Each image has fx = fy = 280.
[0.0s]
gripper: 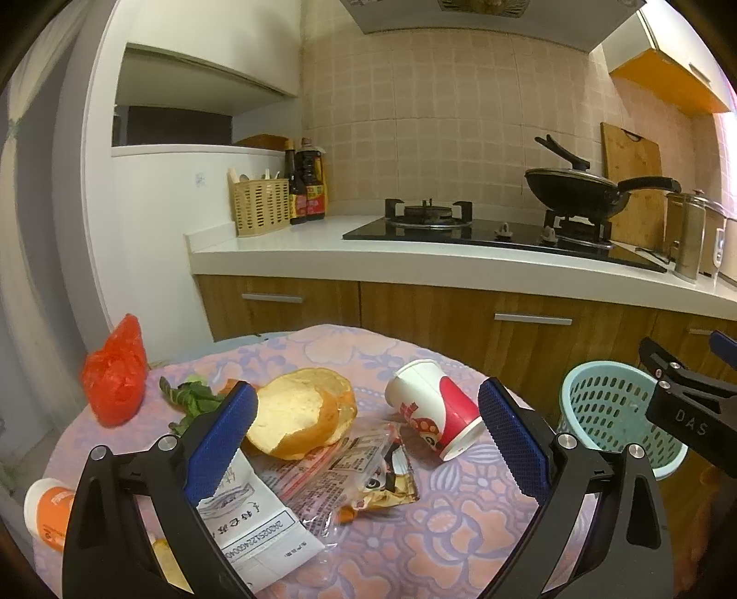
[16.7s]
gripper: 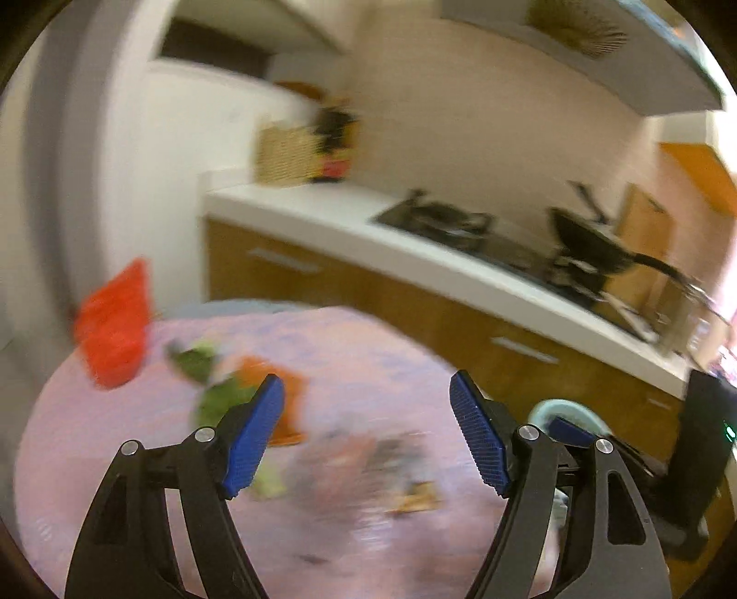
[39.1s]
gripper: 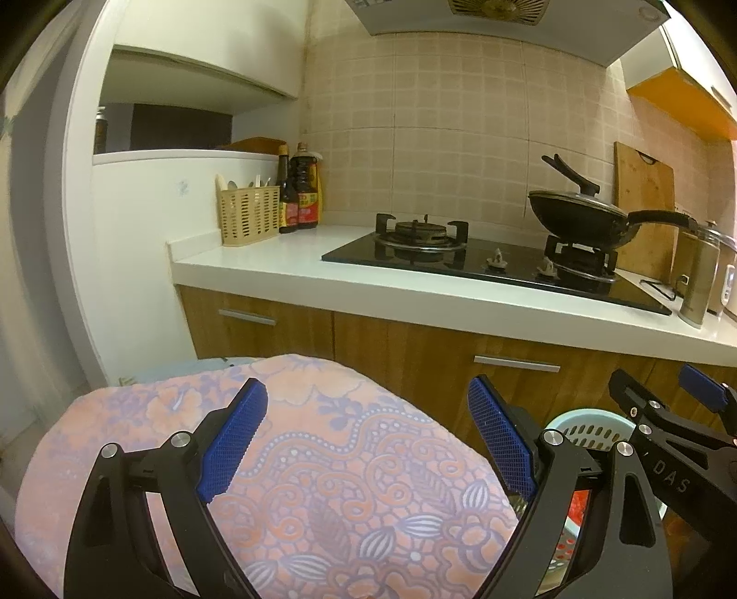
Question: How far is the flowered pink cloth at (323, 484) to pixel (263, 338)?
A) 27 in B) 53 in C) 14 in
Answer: C

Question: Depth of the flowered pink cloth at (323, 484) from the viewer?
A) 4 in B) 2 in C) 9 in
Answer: C

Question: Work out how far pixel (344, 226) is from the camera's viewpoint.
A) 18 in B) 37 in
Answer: B

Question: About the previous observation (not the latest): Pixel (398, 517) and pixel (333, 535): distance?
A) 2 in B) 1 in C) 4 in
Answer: A

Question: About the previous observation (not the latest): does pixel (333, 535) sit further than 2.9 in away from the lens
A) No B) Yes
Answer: B

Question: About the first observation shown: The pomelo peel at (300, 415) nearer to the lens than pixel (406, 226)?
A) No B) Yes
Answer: B

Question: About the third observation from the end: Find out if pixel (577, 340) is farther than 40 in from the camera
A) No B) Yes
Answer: A

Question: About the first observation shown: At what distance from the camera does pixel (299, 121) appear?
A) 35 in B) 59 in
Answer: A

